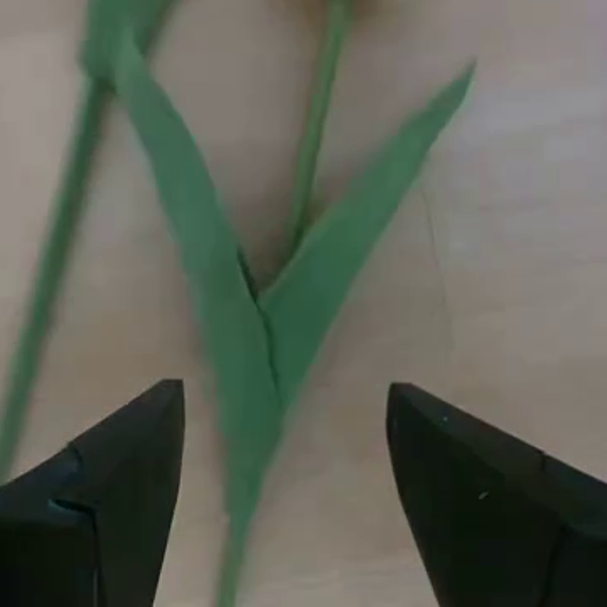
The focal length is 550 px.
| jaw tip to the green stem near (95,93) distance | 0.080 meters. |
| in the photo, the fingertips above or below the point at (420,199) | Below. |
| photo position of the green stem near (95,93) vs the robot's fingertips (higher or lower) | Higher. |
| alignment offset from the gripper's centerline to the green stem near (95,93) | 0.043 meters to the left, 0.058 meters up. |
